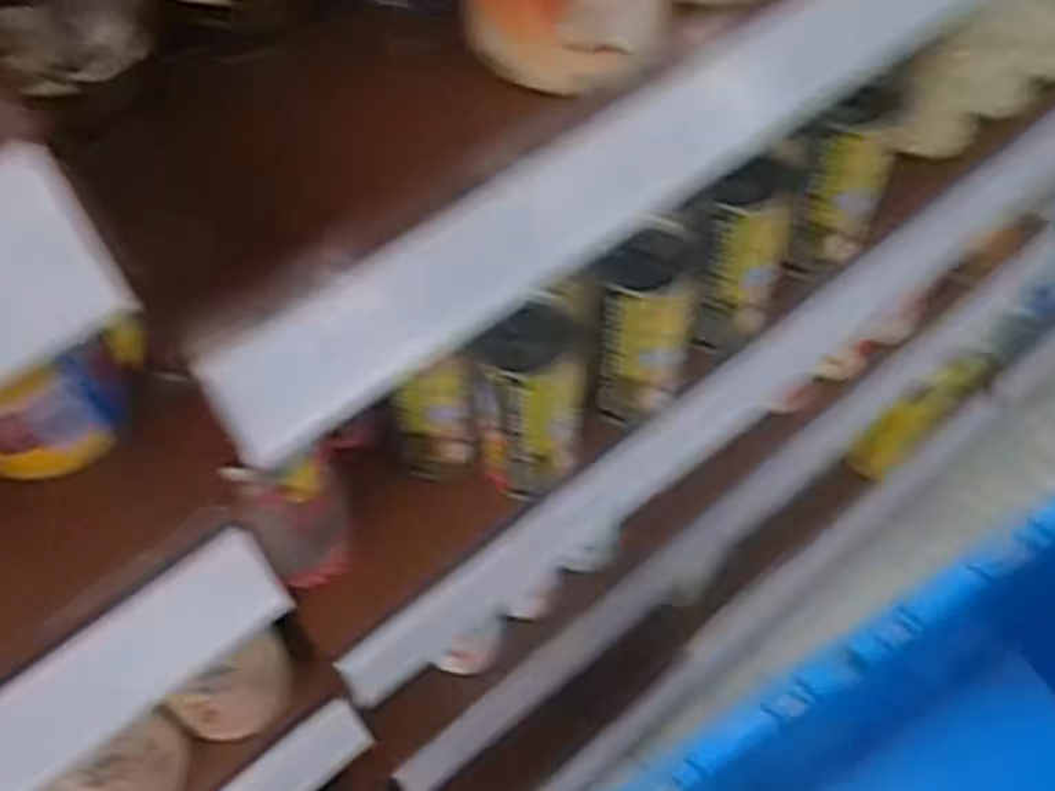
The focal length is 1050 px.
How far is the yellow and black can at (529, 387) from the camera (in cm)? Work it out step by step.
Edges: (527, 302), (538, 498)
Actual size ≈ 10.6 cm
Apparent size = √((538 - 527)² + (498 - 302)²) = 196 px
Distance = focal length · actual size / apparent size = 1050 · 10.6 / 196 = 56.8 cm
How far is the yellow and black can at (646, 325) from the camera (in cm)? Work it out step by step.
Edges: (650, 227), (644, 419)
Actual size ≈ 10.8 cm
Apparent size = √((650 - 644)² + (419 - 227)²) = 192 px
Distance = focal length · actual size / apparent size = 1050 · 10.8 / 192 = 59.1 cm
